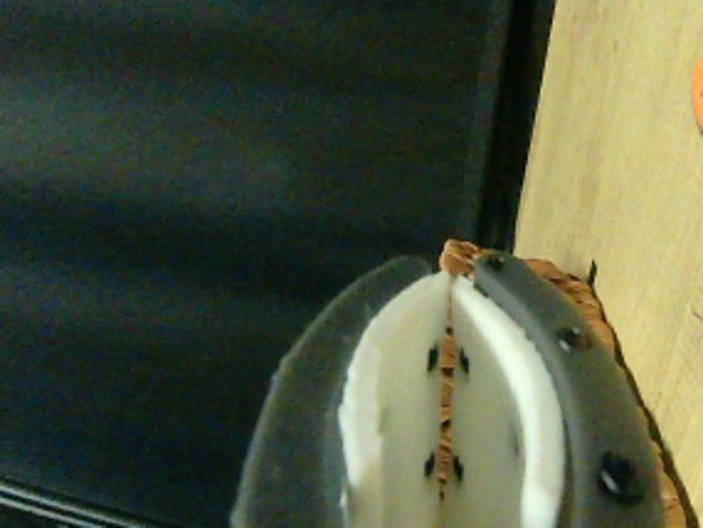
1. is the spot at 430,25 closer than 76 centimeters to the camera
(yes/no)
Yes
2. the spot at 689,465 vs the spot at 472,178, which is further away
spot at 472,178
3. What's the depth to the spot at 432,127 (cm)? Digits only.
48.6
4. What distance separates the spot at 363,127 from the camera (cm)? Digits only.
48.7
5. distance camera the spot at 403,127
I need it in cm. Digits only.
48.7
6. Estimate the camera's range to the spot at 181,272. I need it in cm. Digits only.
50.4
